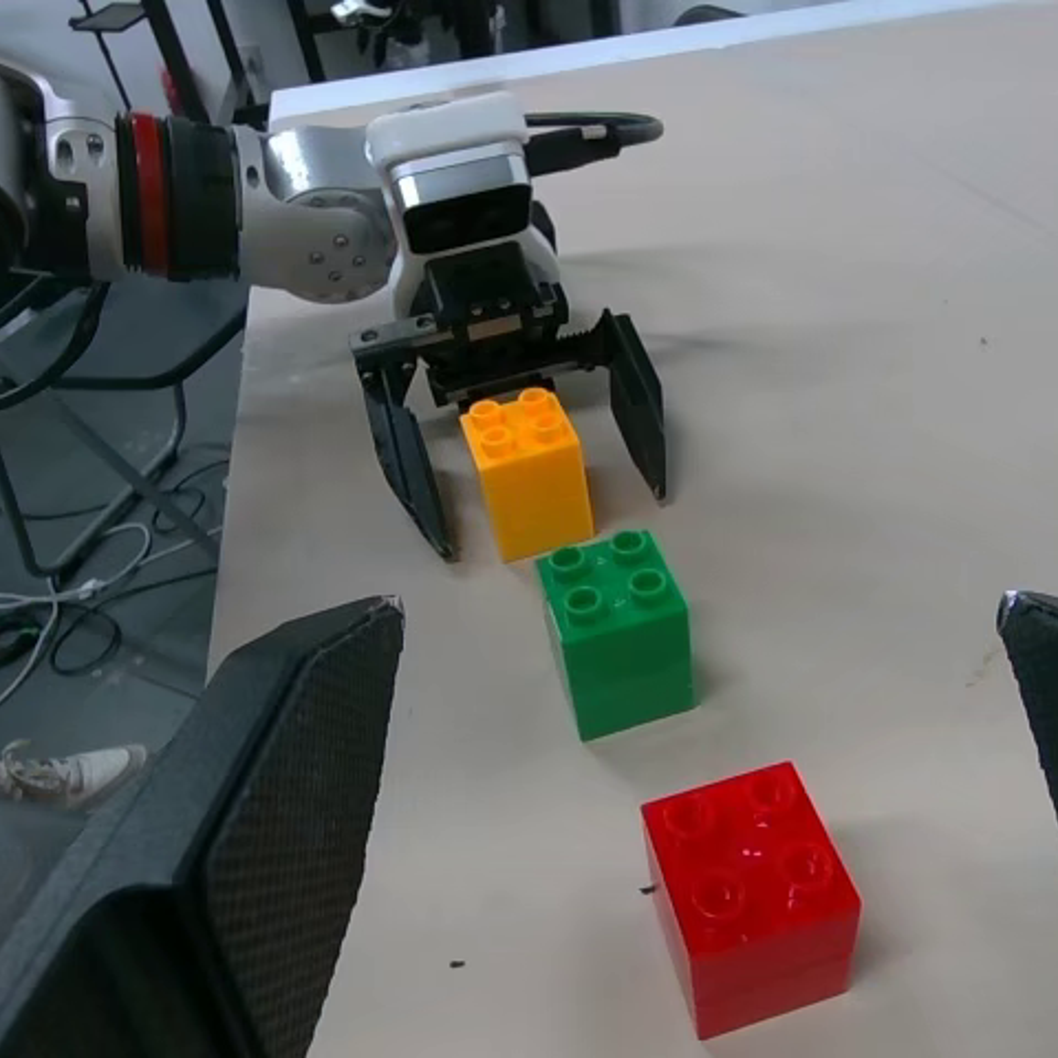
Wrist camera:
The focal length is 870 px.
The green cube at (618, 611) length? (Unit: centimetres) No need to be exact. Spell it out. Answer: five centimetres
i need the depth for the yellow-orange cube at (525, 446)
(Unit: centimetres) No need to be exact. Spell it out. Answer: twenty-five centimetres
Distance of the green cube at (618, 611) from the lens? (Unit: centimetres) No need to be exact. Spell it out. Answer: twenty centimetres
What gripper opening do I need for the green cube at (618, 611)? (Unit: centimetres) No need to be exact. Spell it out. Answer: three centimetres
